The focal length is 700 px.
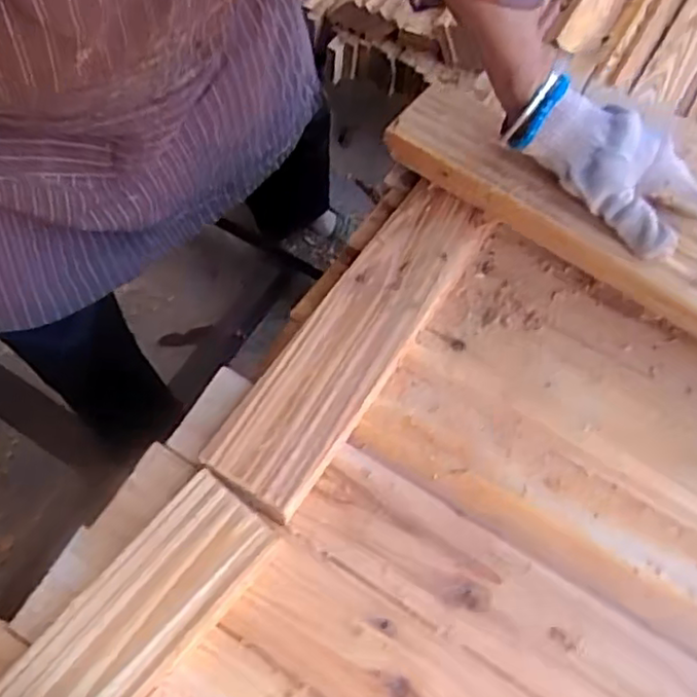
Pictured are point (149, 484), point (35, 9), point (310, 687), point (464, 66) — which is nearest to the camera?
point (35, 9)

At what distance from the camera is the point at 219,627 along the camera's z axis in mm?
429

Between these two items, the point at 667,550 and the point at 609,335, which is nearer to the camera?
the point at 667,550

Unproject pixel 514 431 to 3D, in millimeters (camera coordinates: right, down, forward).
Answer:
(117, 58, 492)

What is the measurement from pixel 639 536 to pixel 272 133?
0.494 meters

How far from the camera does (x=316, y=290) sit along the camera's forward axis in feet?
1.908

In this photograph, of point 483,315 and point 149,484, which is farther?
point 483,315

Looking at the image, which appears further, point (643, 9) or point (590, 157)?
point (643, 9)

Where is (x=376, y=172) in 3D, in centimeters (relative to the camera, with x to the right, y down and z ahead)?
(5.4, -33.5, 132.6)

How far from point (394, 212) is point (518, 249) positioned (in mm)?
104

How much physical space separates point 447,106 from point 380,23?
0.665m

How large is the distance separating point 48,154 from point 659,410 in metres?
0.479

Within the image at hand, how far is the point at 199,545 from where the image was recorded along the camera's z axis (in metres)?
0.437

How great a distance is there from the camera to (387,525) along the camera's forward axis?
460 millimetres

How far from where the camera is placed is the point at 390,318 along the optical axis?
0.517 meters

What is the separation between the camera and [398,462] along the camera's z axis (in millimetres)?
480

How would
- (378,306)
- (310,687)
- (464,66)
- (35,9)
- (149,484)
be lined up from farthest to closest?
(464,66) > (378,306) > (149,484) > (310,687) > (35,9)

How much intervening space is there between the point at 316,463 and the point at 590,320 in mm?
239

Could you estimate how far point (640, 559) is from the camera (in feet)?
1.470

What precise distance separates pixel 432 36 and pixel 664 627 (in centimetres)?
95.5

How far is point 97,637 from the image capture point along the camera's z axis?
0.411 meters

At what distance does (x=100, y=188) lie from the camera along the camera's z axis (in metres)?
0.544

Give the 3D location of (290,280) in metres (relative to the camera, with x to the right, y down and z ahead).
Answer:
(-0.103, -0.121, 1.238)
